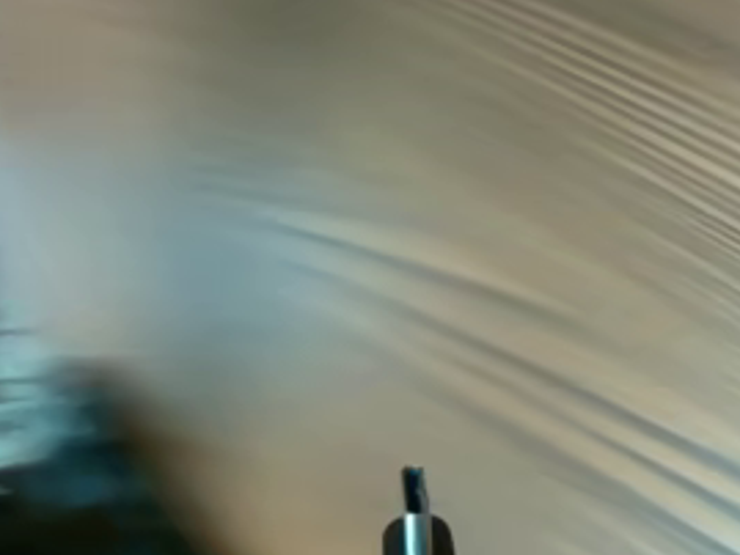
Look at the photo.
Query: How far from the point at [458, 484] is the point at [565, 424], in millimetres? Return JSON.
Result: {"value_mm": 54}
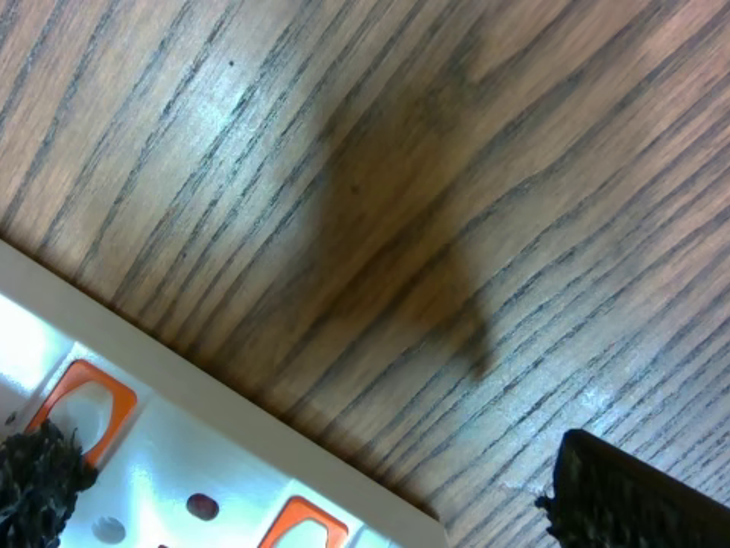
Query: How far from the point at [618, 162] is the point at [507, 159], in millimetres? Return JSON.
Result: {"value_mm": 24}
